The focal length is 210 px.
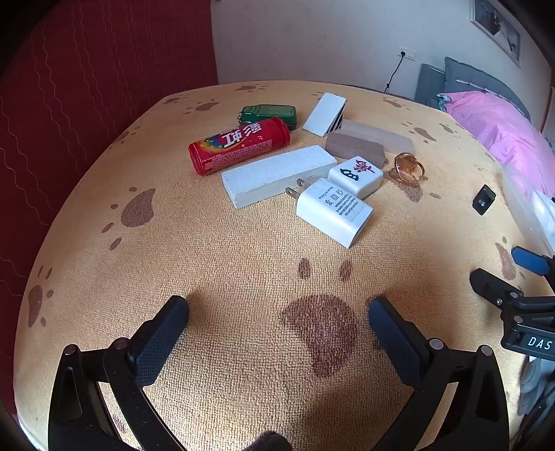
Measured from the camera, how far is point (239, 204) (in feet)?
0.488

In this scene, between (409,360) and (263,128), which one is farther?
(263,128)

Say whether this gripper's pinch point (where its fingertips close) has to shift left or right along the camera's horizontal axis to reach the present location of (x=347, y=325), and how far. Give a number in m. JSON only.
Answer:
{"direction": "right", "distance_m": 0.037}

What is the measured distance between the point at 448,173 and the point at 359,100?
216 millimetres

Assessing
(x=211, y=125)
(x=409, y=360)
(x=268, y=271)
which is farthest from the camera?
(x=211, y=125)

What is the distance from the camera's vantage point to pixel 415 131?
9.99 inches

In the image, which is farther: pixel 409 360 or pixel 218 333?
pixel 218 333

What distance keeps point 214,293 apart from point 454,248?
0.181 metres

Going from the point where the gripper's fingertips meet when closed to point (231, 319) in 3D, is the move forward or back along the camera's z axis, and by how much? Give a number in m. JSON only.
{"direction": "back", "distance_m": 0.026}

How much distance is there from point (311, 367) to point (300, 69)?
1.602 meters

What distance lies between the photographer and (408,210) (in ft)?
0.502

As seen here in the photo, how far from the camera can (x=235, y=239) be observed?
135mm

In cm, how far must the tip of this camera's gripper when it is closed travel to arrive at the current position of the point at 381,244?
7.6

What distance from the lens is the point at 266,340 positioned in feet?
0.324

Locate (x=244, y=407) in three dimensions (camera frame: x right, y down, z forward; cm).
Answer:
(-1.6, 8.2, 7.7)

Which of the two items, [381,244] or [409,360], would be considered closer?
[409,360]

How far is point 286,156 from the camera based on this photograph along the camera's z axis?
0.166 metres

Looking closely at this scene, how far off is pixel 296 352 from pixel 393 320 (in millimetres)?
49

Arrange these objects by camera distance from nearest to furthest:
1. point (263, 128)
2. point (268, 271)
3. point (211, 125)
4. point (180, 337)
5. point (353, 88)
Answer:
point (180, 337), point (268, 271), point (263, 128), point (211, 125), point (353, 88)

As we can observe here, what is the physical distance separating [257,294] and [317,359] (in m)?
0.048

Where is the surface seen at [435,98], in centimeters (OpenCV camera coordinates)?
(116.6, -102.4, 100.8)

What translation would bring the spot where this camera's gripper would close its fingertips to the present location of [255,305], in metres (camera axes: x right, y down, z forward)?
(-0.012, 0.002, -0.020)

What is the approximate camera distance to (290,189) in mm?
154

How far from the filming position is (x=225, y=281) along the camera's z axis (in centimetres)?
11.8

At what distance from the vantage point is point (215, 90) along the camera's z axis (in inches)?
13.95

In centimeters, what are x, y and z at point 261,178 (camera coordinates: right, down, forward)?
(-1.2, -4.1, 14.9)

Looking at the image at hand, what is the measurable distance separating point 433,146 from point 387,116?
9.1 centimetres
